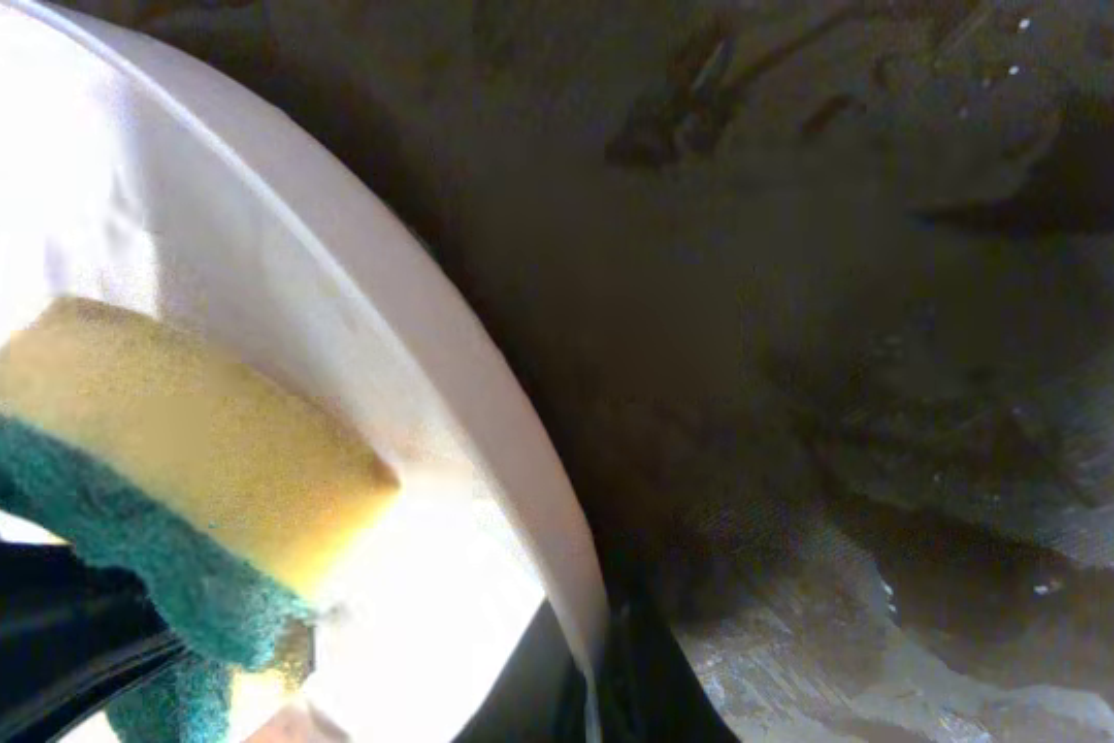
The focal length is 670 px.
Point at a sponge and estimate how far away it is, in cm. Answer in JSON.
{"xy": [174, 475], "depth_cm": 11.4}
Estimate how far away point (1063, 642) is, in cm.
6.6
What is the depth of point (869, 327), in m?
0.063
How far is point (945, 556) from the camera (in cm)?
6.9
